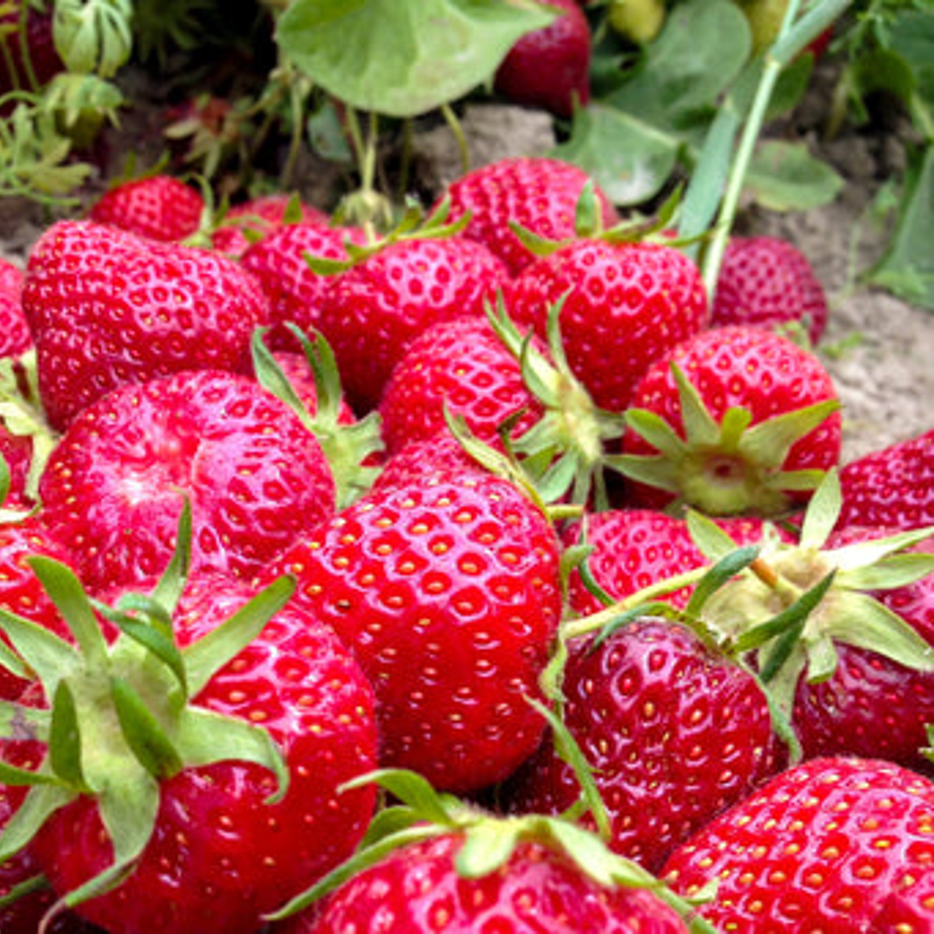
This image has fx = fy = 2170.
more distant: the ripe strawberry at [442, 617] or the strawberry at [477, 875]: the ripe strawberry
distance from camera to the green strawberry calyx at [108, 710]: 21.2 cm
